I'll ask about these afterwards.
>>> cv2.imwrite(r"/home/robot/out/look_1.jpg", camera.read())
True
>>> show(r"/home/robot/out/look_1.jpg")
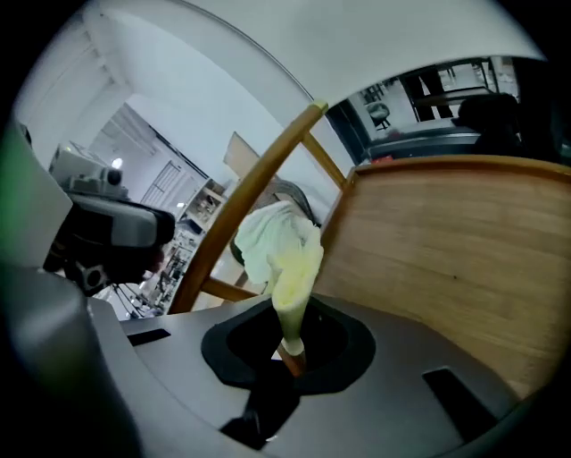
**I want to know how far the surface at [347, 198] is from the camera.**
It's roughly 20.3 cm from the lens.

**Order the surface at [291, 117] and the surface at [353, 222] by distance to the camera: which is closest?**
The surface at [353, 222] is closer to the camera.

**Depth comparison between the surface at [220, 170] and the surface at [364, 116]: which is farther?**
The surface at [220, 170], I'd say.

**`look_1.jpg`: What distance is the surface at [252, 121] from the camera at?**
I'd say 48.8 cm.

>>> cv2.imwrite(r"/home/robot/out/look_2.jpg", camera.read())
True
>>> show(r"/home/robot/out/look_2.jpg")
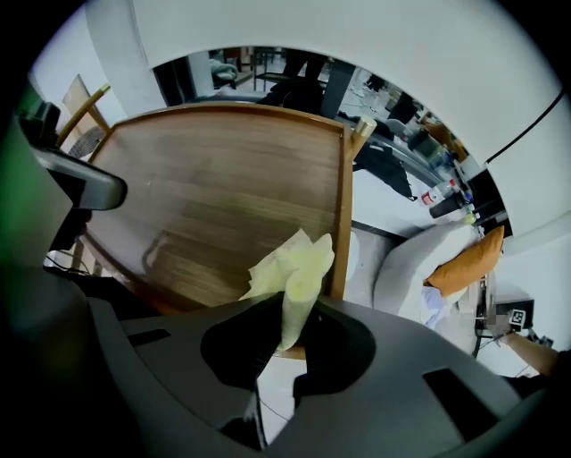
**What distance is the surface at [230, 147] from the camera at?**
I'd estimate 15.9 cm.

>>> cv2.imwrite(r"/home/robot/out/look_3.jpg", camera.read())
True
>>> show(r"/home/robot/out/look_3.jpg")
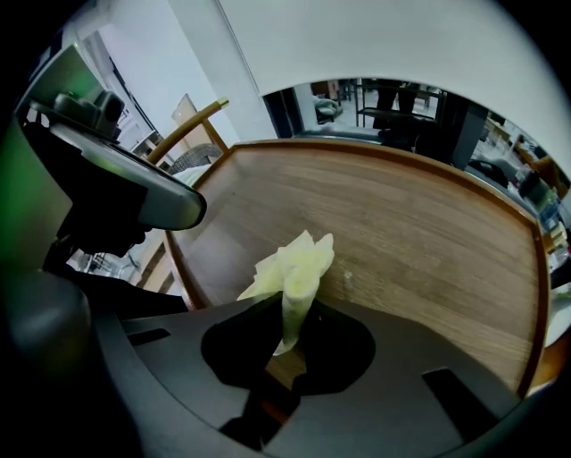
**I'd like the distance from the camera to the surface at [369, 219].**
12.3 cm, roughly.

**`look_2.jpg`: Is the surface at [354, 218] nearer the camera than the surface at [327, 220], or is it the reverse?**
The surface at [327, 220] is in front.

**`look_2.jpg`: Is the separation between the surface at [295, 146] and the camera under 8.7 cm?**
no

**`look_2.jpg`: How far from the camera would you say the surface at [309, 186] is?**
It's roughly 15.0 cm from the lens.

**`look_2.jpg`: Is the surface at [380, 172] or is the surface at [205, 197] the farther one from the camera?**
The surface at [380, 172] sits farther back.

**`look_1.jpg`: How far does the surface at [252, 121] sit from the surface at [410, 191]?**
The distance is about 62.9 cm.

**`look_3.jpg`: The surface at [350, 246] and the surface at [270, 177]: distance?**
16.0 cm

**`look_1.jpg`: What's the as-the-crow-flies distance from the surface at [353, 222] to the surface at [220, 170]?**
Roughly 169.8 cm.

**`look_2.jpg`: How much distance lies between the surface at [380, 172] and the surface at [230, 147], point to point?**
Estimated: 65.1 cm.

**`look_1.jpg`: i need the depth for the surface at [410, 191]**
Its depth is about 13.3 cm.

